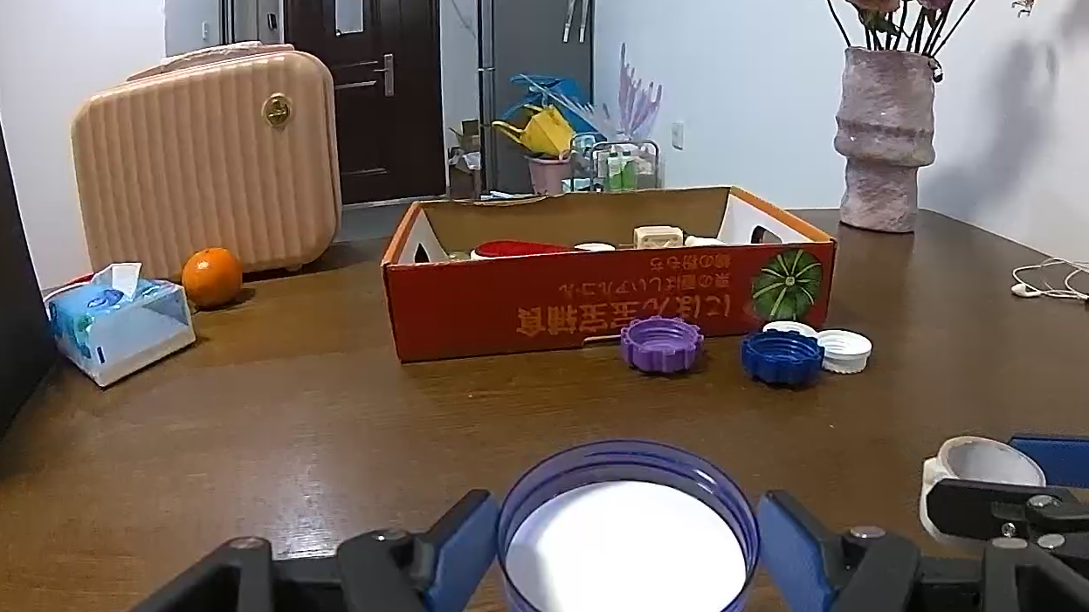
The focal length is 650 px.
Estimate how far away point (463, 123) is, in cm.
431.1
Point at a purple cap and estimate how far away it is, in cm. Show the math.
Pixel: (665, 346)
Edges: (621, 345), (700, 345)
Apparent size = 700 - 621 = 79 px
True size ≈ 5.1 cm
Depth = focal length * true size / apparent size = 650 * 5.1 / 79 = 42.0 cm
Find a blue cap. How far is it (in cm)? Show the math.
Pixel: (772, 357)
Edges: (741, 354), (820, 363)
Apparent size = sqrt((820 - 741)^2 + (363 - 354)^2) = 80 px
True size ≈ 5.0 cm
Depth = focal length * true size / apparent size = 650 * 5.0 / 80 = 40.6 cm
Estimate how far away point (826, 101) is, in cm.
125.5
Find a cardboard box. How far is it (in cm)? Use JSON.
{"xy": [772, 271], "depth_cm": 46.2}
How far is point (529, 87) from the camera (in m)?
2.76
